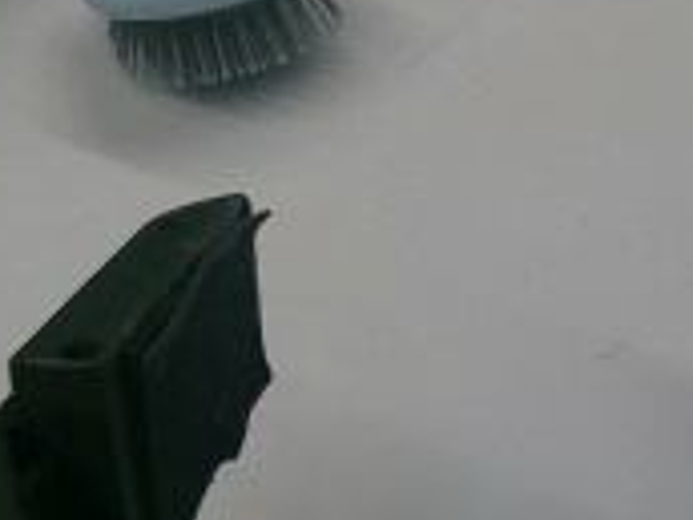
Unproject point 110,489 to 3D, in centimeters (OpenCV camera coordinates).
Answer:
(-1.8, 1.8, 7.3)

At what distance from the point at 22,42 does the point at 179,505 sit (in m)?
0.265

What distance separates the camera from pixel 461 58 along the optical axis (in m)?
0.254

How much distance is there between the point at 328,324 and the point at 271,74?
10.9 centimetres

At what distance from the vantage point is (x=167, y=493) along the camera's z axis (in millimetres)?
78

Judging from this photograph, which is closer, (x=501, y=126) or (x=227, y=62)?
(x=501, y=126)

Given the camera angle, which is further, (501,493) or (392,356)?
(392,356)

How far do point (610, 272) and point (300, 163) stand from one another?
0.087 metres

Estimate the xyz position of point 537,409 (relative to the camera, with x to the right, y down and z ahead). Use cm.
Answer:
(3.5, 2.7, 15.6)

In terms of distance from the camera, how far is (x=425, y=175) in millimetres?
214

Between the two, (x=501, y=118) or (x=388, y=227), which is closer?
(x=388, y=227)

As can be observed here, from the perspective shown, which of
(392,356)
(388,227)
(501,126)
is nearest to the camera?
(392,356)

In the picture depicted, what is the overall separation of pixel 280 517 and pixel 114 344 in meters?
0.086

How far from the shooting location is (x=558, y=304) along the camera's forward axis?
0.569ft

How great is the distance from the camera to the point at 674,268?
17.5cm

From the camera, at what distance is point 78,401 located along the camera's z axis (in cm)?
7.1

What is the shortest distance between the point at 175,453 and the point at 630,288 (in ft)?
0.389

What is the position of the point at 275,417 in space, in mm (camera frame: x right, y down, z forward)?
(-12, 29, 166)

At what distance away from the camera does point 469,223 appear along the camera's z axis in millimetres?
197

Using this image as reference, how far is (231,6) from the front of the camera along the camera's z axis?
0.245 metres

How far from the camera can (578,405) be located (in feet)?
0.506

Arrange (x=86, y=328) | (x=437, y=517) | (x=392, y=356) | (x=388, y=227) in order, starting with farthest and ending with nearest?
(x=388, y=227)
(x=392, y=356)
(x=437, y=517)
(x=86, y=328)

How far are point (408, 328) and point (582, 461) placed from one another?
0.150 feet
